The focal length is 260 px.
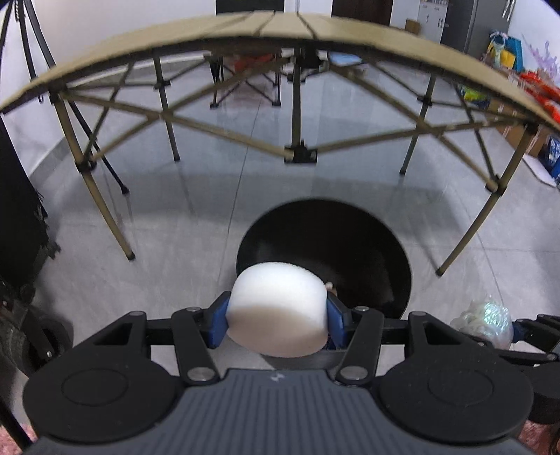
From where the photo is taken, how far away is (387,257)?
13.63 inches

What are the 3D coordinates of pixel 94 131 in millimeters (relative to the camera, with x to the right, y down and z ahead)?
(-371, -207, 397)

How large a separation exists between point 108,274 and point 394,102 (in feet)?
2.342

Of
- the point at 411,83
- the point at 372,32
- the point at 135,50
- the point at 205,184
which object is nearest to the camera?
the point at 135,50

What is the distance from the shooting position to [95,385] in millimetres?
44

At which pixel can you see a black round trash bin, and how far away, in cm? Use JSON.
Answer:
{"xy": [368, 245], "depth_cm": 38.1}

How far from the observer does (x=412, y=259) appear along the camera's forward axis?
0.637 m

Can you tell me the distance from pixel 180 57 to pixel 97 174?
134.2 centimetres

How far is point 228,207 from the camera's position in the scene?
2.386 feet

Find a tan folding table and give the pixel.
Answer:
(280, 27)

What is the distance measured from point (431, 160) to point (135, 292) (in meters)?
1.163

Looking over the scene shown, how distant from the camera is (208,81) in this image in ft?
4.677

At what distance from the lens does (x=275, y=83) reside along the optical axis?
1323 mm

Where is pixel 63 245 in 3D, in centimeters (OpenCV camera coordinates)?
(-68.0, 3.5, 61.6)

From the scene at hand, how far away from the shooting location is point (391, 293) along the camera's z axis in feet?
1.077

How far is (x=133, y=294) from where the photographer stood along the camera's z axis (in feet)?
1.784

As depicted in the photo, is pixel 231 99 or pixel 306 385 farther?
pixel 231 99

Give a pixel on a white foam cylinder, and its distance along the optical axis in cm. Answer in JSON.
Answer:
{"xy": [278, 308], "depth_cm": 11.8}

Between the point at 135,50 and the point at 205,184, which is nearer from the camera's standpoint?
the point at 135,50

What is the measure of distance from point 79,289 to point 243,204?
528 millimetres
